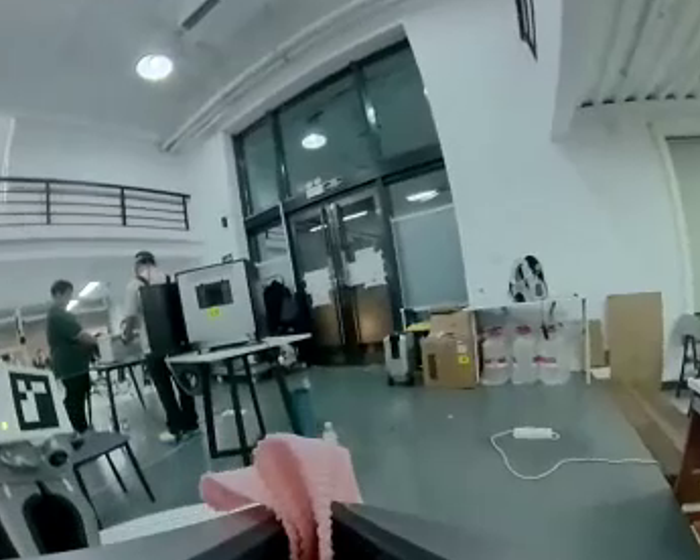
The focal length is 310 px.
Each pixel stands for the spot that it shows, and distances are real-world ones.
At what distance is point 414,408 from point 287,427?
1.101m

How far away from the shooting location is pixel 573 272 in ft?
9.853

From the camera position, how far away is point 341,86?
468.6 cm

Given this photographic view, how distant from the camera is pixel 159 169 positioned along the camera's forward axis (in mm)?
5395

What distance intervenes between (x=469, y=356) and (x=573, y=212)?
6.367ft

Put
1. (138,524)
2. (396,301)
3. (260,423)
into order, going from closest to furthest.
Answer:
(138,524) → (260,423) → (396,301)

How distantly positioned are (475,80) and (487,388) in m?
3.571

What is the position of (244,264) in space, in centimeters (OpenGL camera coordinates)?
(-59.4, 9.9, -169.4)

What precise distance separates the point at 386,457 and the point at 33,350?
4.799 m

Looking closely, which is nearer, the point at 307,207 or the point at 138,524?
the point at 138,524

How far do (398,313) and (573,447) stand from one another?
290.8 cm

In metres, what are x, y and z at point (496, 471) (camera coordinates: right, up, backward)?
(0.803, -0.965, -1.344)

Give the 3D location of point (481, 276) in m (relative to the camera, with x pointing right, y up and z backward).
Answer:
(1.510, 0.069, -3.463)

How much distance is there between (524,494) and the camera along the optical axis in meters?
1.114

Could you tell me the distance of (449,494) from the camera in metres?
1.222

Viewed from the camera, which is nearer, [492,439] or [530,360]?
[492,439]

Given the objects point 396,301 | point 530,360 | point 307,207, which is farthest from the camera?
point 307,207

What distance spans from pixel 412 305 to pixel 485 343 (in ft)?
4.230

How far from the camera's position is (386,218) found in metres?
4.351

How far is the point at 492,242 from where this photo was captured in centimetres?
342.9

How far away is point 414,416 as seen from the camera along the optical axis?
2263 mm

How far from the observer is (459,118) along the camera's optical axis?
3623 mm
